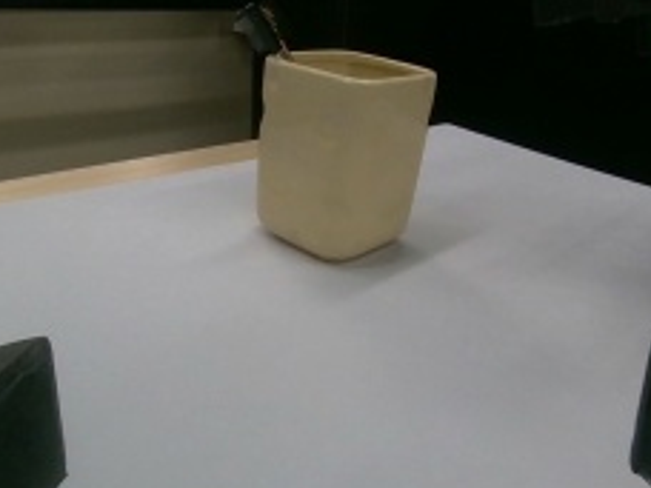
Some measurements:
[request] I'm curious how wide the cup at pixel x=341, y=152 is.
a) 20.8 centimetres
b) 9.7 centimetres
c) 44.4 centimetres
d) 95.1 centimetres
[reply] b
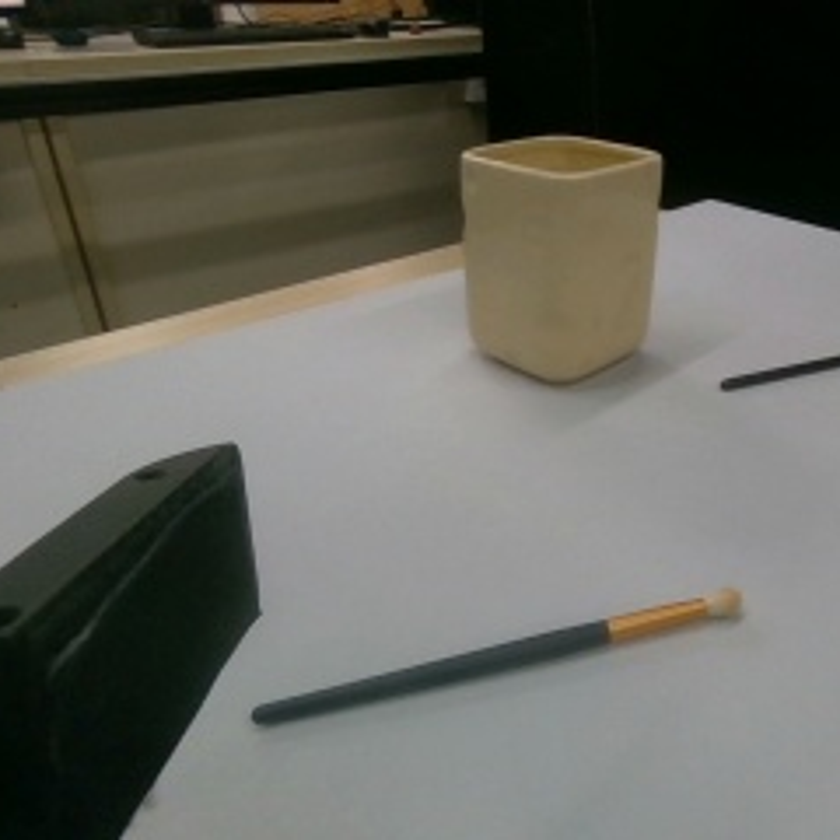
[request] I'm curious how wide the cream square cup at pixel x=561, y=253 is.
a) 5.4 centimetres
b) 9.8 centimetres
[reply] b
